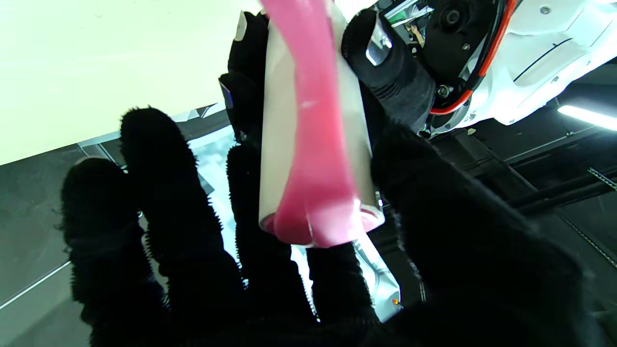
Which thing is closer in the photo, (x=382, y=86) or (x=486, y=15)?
(x=382, y=86)

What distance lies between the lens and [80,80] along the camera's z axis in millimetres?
269

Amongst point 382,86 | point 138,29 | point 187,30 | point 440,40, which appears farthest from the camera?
point 187,30

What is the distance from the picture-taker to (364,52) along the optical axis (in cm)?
10.1

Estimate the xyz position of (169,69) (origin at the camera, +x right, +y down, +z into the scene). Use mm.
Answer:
(-185, -154, 372)

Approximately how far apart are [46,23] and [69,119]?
0.182m

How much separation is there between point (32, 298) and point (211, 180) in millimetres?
402

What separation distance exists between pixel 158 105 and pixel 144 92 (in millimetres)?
90

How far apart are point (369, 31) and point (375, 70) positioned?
0.58 inches

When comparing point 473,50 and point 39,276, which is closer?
point 473,50

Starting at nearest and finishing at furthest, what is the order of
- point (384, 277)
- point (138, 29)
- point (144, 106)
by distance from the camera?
1. point (138, 29)
2. point (144, 106)
3. point (384, 277)

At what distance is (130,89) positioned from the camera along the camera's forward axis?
35.7 centimetres

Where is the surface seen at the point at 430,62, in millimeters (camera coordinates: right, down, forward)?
(90, -80, 181)

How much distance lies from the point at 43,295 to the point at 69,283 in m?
0.030

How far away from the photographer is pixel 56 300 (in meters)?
0.354

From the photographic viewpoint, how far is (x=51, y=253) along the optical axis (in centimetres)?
37.5

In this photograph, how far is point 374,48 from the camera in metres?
0.102

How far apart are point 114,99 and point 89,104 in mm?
32

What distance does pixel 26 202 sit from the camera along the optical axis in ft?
1.252

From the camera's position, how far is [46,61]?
21.8 centimetres

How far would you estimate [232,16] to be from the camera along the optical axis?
33.9 cm

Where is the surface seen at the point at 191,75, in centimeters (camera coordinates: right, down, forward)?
(-18.3, -17.1, 44.0)
